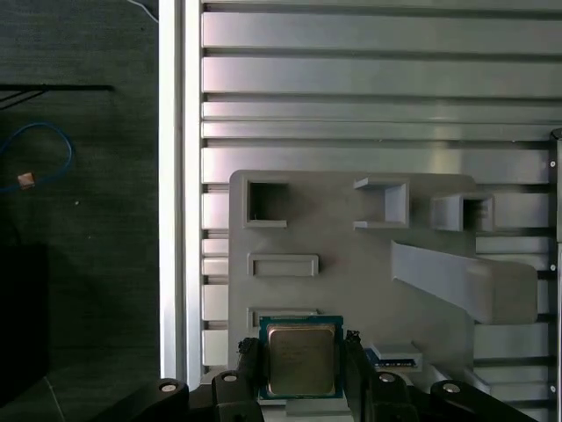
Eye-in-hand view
(1) Suppose the cpu and the shallow rectangular pocket were aligned directly in front of the lens, one behind the other. Which would be hidden, the shallow rectangular pocket or the cpu?
1: the cpu
2: the shallow rectangular pocket
Solution: 2
(2) Suppose the shallow rectangular pocket and the cpu were shifted, keeping their distances from the camera, so it looked straight through both. Which would be in front, the shallow rectangular pocket or the cpu?
1: the cpu
2: the shallow rectangular pocket
Solution: 1
